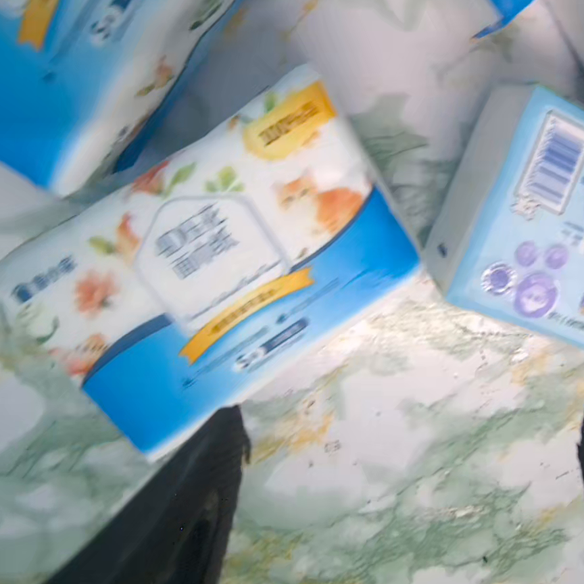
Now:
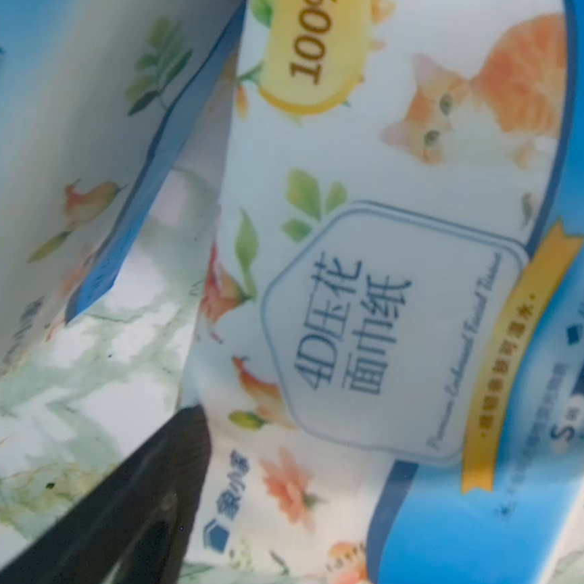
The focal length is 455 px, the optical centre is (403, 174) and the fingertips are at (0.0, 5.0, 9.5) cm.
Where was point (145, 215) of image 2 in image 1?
[168, 112]
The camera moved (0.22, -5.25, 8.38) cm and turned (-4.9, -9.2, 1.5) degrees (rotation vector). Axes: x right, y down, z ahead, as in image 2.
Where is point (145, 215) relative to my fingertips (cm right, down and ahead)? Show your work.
Same point in image 1: (168, 112)
Lens distortion: small
Without the rotation = (168, 112) rotated by (4.9, 9.2, -1.5) degrees = (250, 82)
Shift in y = 82 - 215 = -133 px
Pixels from centre = 82 - 174 = -92 px
Depth = (focal length * move down - pixels from centre * move ahead) / shift = (455 * (-5.25) - (-92) * 8.38) / (-133) = (-2388.75 - (-770.96)) / (-133) = -1617.79 / (-133) = 12.2 cm
Right of the camera = (x - centre x) * depth / focal length = (145 - 403) * 12.2 / 455 = -6.9 cm
Down from the camera = (y - centre y) * depth / focal length = (215 - 174) * 12.2 / 455 = 1.1 cm
From the fingertips = (right, down, depth) - fingertips = (-6.9, 1.1, 12.2) - (0.0, 5.0, 9.5) = (-6.9, -3.9, 2.7) cm
Between the fingers? no
